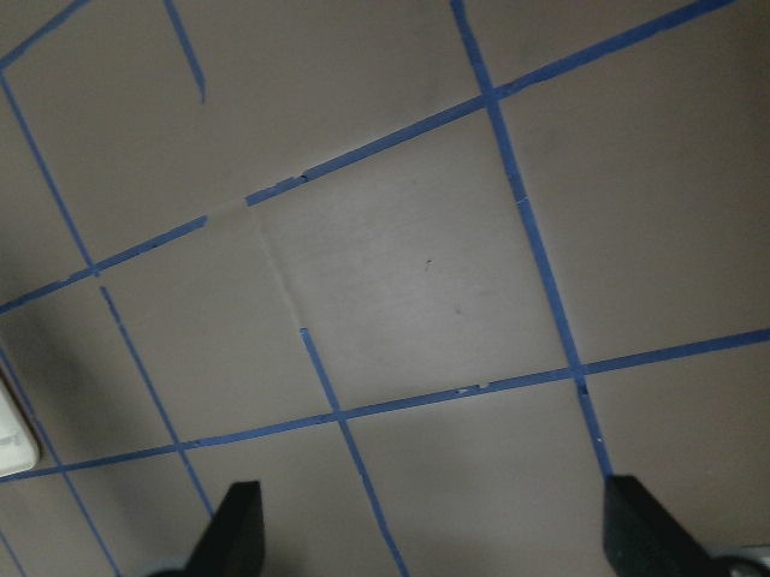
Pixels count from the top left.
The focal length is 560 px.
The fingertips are three hundred thirty-three millimetres off the work surface.
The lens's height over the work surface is four hundred sixty millimetres.
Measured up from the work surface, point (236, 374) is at zero millimetres.
